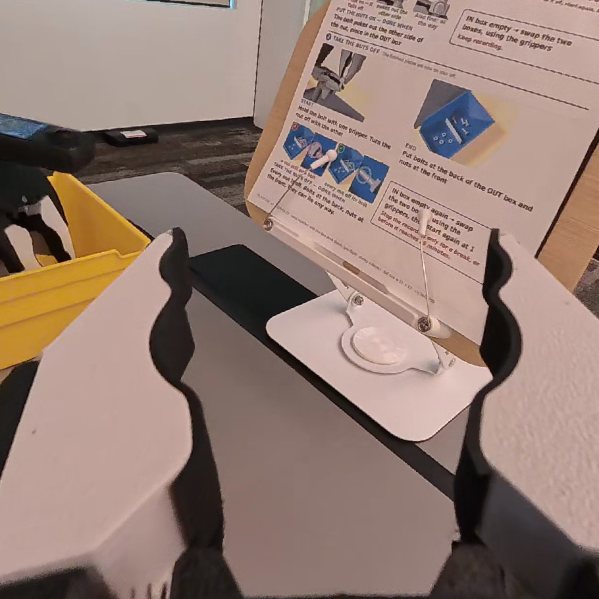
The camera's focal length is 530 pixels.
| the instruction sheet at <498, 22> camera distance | 38.2 cm |
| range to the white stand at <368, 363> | 56.4 cm |
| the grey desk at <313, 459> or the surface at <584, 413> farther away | The grey desk at <313, 459> |
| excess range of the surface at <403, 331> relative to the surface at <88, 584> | 55.6 cm |
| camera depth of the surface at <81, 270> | 50.0 cm |
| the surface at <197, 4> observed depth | 316.2 cm |
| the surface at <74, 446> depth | 7.8 cm |
